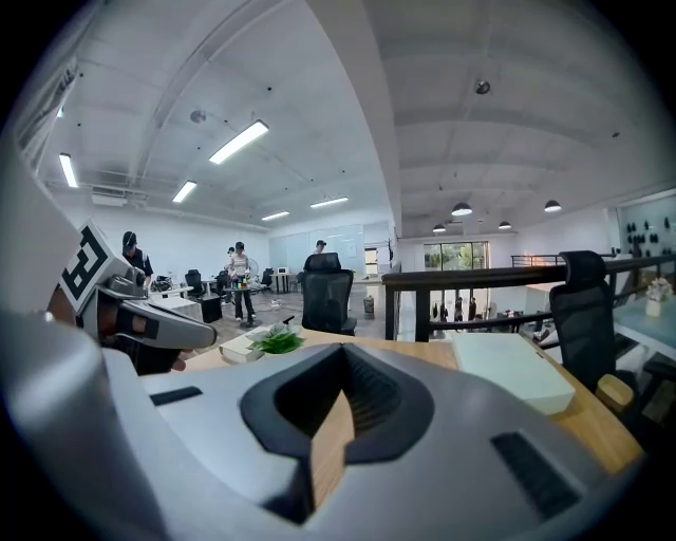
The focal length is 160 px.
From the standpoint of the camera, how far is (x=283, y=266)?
19.329 feet

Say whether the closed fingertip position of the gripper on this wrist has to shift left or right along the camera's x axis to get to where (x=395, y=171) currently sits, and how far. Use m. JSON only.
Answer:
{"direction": "right", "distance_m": 0.645}

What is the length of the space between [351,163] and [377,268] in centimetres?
336.3

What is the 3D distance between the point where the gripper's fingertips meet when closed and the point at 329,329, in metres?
1.410

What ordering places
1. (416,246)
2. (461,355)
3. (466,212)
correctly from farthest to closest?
(416,246), (466,212), (461,355)

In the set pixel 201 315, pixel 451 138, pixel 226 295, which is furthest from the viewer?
pixel 226 295

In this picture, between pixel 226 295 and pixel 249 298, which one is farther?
pixel 226 295

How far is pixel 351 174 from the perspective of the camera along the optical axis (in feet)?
14.504

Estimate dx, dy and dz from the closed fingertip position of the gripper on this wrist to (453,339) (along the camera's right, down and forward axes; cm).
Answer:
(37.6, 19.3, 34.1)

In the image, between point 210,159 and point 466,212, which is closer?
point 210,159

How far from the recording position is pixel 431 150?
2.966 meters

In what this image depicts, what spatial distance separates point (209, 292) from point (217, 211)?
2.700 m

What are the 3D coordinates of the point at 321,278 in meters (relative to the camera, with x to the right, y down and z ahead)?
(-0.213, 0.107, 1.483)

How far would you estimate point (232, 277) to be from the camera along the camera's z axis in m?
2.759

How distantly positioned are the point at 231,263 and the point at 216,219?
2.972 m

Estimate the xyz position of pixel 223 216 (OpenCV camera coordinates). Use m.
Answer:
(-4.245, -1.791, 4.664)

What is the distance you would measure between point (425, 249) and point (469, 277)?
7259 millimetres

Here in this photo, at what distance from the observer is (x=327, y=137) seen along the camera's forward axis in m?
2.839

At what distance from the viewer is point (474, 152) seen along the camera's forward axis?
2.659 metres

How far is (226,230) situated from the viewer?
505.7cm

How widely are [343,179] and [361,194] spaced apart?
93.2cm

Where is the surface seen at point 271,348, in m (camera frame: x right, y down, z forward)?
(-0.191, 0.215, 0.373)

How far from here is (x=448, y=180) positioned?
154.10 inches

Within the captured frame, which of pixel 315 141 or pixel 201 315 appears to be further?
pixel 315 141

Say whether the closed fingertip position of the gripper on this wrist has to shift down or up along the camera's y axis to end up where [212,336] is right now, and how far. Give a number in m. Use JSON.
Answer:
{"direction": "down", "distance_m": 0.022}

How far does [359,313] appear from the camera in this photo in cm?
332.5

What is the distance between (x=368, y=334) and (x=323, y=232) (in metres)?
4.197
